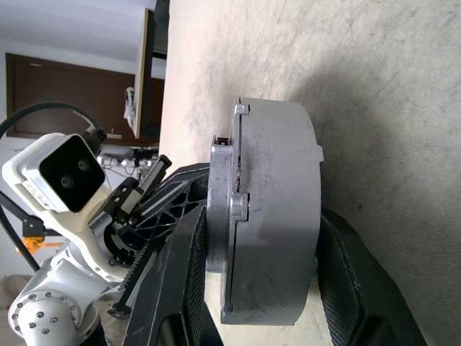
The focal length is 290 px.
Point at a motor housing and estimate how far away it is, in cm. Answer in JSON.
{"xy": [277, 217], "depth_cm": 7.8}
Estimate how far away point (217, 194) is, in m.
0.09
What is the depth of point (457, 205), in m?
0.07
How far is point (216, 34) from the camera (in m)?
0.28
